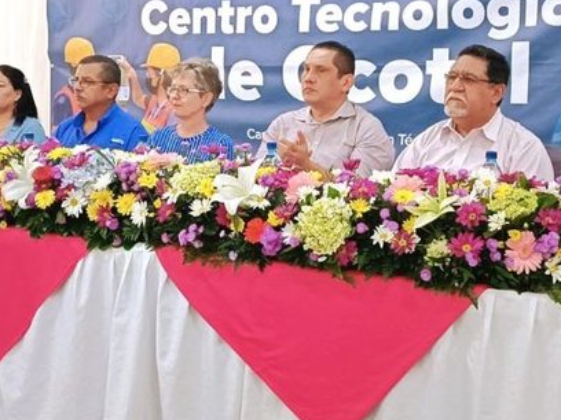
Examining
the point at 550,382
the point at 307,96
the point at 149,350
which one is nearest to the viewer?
the point at 550,382

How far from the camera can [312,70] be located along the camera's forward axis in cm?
396

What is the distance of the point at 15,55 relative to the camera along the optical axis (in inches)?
215

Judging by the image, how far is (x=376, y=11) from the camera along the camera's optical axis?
4209mm

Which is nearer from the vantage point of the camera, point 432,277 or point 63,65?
point 432,277

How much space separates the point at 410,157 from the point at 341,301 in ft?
6.18

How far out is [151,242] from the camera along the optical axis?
229 cm

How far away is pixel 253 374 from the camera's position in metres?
2.10

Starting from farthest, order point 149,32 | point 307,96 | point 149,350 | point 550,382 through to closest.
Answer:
1. point 149,32
2. point 307,96
3. point 149,350
4. point 550,382

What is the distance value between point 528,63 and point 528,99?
147mm

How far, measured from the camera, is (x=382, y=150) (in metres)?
3.92

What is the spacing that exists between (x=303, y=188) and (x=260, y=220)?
119 millimetres

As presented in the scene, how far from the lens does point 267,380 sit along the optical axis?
6.79 feet

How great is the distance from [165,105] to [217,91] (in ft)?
2.97

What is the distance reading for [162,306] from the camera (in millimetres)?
2233

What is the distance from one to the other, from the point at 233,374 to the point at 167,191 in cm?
47

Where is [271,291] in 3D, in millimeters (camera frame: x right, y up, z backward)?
(-20, -183, -2080)

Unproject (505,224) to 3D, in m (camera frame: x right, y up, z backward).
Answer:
(0.44, -0.03, -1.84)

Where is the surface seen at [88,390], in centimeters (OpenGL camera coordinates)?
(-49, -46, -235)

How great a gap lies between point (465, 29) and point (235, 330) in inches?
92.0

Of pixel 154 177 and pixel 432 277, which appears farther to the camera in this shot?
pixel 154 177

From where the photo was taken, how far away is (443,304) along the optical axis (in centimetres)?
188

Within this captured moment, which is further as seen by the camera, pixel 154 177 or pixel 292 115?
pixel 292 115
